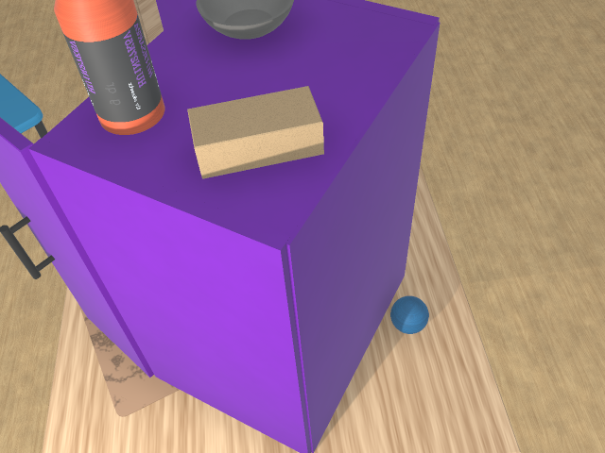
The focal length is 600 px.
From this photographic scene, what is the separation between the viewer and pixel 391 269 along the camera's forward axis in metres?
0.864

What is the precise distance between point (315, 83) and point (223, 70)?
9.4cm

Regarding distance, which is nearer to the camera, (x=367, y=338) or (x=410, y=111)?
(x=410, y=111)

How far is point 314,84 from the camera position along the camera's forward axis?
0.571 metres

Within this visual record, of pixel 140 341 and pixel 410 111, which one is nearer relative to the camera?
pixel 410 111

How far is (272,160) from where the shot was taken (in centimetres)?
50.2

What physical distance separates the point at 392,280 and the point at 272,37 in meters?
0.428

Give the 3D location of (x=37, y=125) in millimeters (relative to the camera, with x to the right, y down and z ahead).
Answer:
(-830, -318, 1882)

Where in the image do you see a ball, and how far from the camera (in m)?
[409, 314], 0.882 m

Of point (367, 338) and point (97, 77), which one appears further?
point (367, 338)

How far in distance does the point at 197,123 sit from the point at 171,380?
49.9 centimetres

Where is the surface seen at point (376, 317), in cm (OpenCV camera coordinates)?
(11.0, 13.5, 88.9)

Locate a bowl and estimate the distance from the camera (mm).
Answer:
[244,15], 645 mm

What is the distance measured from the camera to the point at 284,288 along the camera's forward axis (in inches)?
19.25

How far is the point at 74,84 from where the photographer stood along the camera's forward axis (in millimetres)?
2706

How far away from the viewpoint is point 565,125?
7.786 feet

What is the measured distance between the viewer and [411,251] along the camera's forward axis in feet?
3.345

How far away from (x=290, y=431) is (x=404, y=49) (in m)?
0.483

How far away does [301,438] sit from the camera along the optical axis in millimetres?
764

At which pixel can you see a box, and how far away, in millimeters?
[256, 131], 479 millimeters
